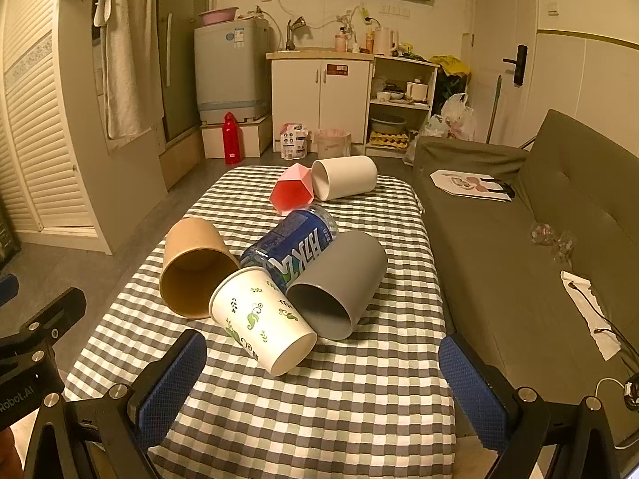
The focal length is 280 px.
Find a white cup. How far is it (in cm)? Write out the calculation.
Pixel: (247, 304)
Edges: (226, 278), (296, 365)
Span in the image = √((296 - 226)² + (365 - 278)²) = 112 px
True span ≈ 9.6 cm
Depth = focal length × true span / span in the image = 280 × 9.6 / 112 = 24.0 cm
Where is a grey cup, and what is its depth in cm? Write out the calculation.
Pixel: (340, 277)
Edges: (315, 259), (367, 305)
Span in the image = √((367 - 315)² + (305 - 259)²) = 69 px
True span ≈ 6.5 cm
Depth = focal length × true span / span in the image = 280 × 6.5 / 69 = 26.4 cm
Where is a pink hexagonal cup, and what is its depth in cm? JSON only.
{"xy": [292, 192], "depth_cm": 42.9}
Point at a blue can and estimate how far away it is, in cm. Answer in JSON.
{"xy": [284, 251], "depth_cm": 27.5}
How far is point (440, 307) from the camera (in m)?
0.304
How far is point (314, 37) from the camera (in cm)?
179.5
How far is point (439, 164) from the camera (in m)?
1.114
